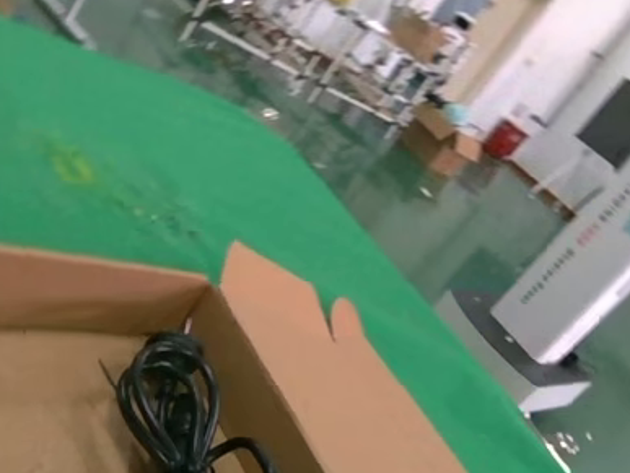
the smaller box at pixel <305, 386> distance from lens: 43 cm
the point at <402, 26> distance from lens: 517 cm
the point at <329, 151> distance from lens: 410 cm
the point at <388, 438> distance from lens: 48 cm
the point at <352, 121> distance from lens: 510 cm
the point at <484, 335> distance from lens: 227 cm
